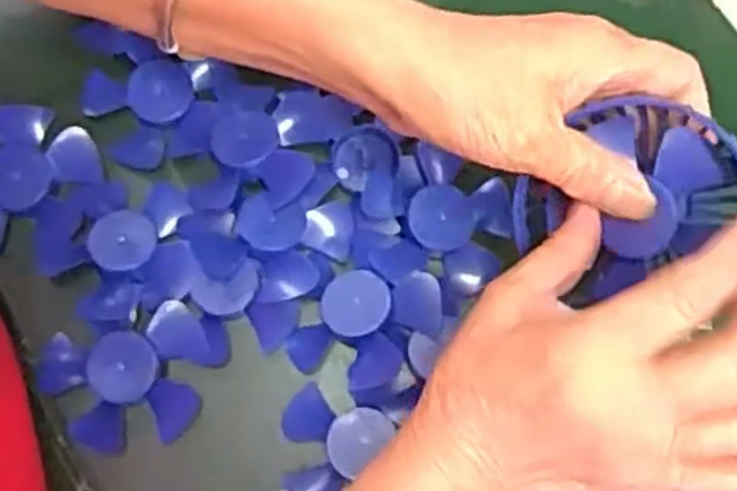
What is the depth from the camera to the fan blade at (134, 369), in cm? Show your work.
Edge pixels: (37, 358), (211, 358)
Actual span across the view ≈ 7.8 cm
Span in the image = 211 − 37 = 174 px
Focal length ≈ 920 px
Distance = focal length × actual span / span in the image = 920 × 7.8 / 174 = 41.2 cm
